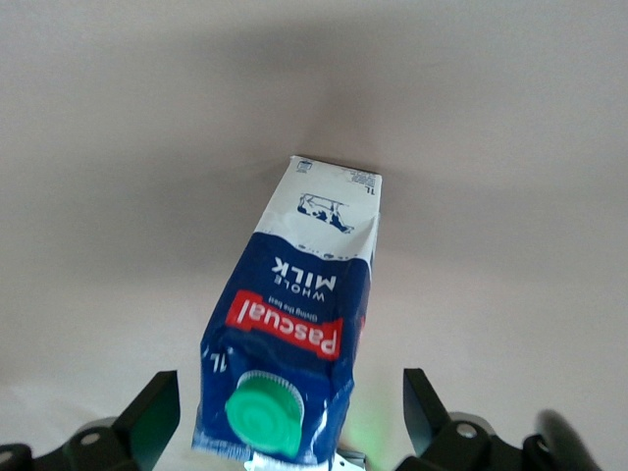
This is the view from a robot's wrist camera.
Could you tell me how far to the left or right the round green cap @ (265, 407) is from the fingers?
1.0 cm to the left
